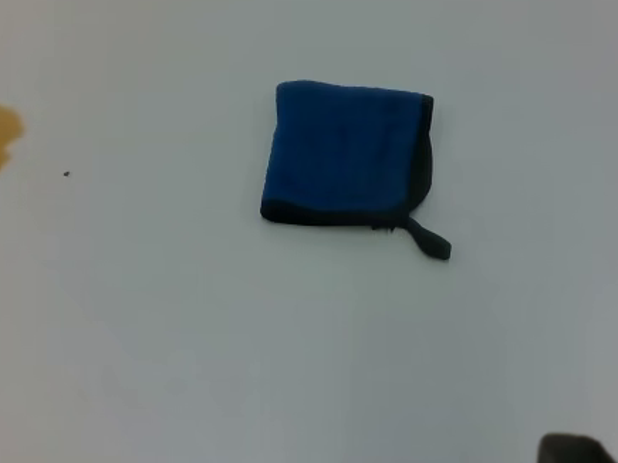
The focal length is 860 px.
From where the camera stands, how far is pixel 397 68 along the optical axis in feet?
2.101

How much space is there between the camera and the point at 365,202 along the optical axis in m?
0.554

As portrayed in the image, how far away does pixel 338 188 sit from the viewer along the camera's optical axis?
0.560 meters

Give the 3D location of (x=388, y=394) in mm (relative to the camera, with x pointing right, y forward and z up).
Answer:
(46, 498, -94)

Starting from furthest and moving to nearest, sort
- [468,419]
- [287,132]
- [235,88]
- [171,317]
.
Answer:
1. [235,88]
2. [287,132]
3. [171,317]
4. [468,419]

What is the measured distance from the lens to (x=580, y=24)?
0.666 meters

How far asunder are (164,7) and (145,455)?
356 millimetres

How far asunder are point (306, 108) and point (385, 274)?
0.133 metres

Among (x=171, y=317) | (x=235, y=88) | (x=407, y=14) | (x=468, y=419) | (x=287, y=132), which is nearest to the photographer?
(x=468, y=419)

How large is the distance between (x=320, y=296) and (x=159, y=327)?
0.100 m

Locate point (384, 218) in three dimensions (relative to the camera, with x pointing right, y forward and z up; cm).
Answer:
(4.8, 55.2, 0.9)

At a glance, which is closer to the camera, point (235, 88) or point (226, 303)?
point (226, 303)

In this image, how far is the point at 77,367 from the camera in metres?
0.508

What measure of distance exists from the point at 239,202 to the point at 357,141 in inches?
3.50

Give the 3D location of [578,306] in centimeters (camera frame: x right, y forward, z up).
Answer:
(16.6, 53.1, -4.6)

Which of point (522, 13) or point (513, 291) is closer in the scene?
point (513, 291)

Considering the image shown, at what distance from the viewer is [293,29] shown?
2.172ft

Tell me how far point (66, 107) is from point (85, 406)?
23.0 centimetres

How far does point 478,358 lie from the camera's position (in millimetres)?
510

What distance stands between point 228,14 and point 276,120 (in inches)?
4.40

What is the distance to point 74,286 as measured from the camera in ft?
1.766

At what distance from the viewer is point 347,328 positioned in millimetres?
521

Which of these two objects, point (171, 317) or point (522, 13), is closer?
point (171, 317)
